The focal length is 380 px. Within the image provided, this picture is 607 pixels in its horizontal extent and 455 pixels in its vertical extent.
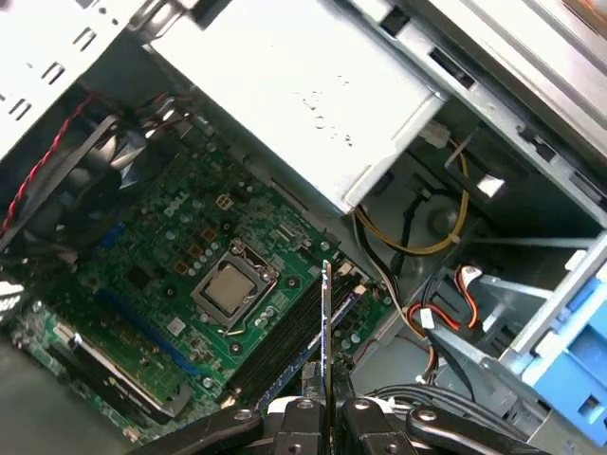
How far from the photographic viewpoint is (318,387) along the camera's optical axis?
134mm

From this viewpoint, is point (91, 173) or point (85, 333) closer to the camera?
point (91, 173)

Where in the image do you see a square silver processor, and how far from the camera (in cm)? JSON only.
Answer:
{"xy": [228, 289], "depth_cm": 32.2}

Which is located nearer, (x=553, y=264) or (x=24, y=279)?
(x=553, y=264)

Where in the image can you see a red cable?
[55,143]

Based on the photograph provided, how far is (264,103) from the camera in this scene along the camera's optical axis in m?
0.188

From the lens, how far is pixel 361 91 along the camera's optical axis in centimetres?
18.9

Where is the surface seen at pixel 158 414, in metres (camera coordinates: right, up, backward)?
(-0.099, -0.125, -0.257)

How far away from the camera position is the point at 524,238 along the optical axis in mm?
265

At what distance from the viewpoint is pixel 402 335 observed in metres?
0.345

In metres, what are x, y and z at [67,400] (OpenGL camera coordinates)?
(-0.198, -0.142, -0.314)

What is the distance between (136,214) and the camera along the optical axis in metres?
0.325

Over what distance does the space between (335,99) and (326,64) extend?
0.70 inches

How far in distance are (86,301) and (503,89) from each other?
31.2 centimetres

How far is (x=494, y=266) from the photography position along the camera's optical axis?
0.271 meters

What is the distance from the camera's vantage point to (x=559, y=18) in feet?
1.145

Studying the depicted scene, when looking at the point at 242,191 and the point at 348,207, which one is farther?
the point at 242,191

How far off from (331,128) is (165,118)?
0.164 metres

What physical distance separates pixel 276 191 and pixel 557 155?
21.1cm
